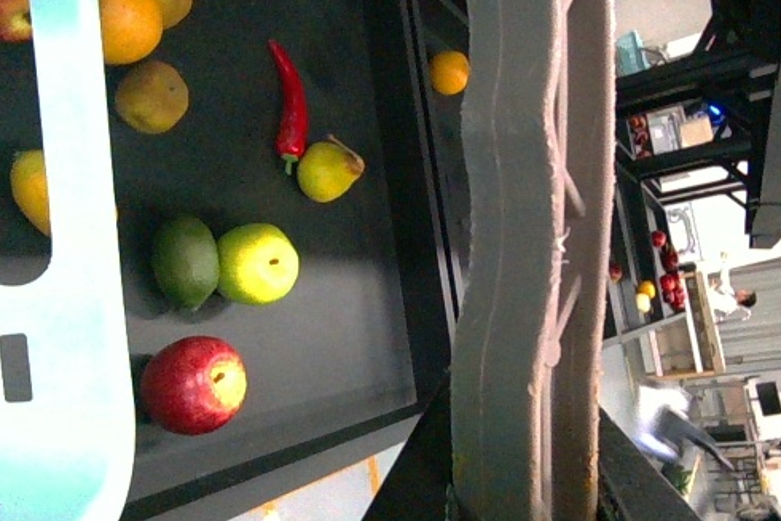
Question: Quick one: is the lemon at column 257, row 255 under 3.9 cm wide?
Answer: No

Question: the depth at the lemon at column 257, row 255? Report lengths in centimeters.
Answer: Roughly 59.1 cm from the viewpoint.

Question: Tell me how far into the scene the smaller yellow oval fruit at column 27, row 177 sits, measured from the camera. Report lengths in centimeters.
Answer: I'd say 43.1 cm.

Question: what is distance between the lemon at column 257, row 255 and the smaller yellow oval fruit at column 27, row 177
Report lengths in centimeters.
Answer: ~20.1 cm

